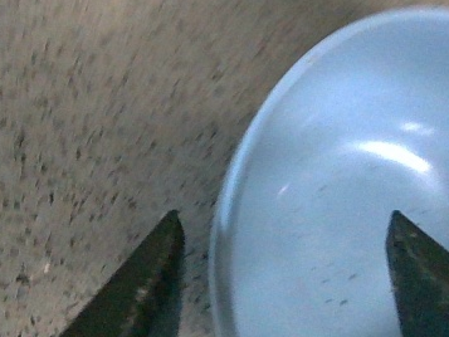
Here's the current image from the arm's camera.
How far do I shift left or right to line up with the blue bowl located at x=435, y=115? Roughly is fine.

Should be 0.06m to the right.

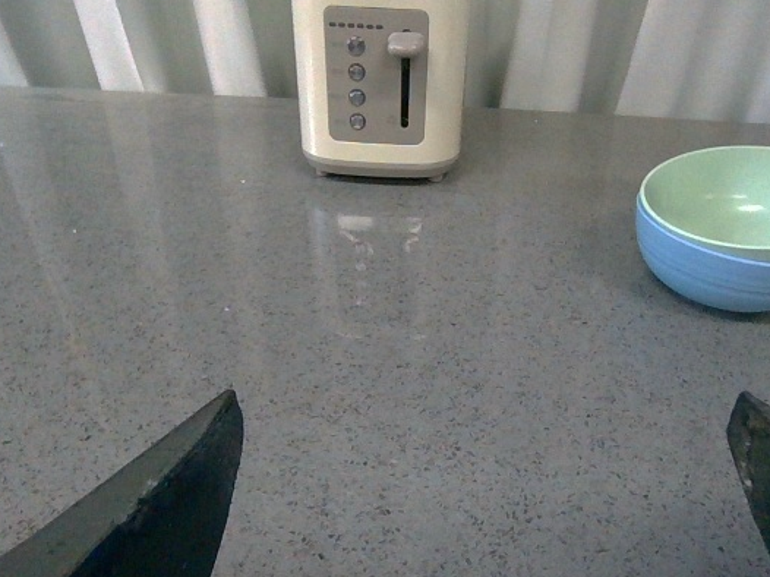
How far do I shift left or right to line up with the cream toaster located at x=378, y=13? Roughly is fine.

Should be 0.04m to the left.

